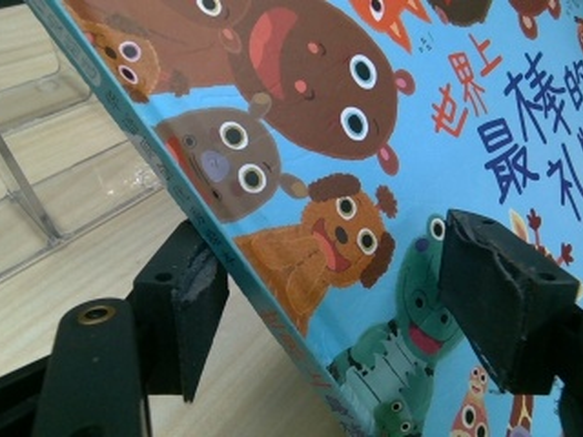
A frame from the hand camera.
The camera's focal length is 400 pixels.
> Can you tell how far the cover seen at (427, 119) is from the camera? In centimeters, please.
12.0 centimeters or so.
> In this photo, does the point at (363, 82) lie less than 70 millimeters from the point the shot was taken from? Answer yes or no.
No
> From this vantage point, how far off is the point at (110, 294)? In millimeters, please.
The depth is 190 millimeters.
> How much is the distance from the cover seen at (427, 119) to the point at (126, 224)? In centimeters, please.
16.7 centimeters
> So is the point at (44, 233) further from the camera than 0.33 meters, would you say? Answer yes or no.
No
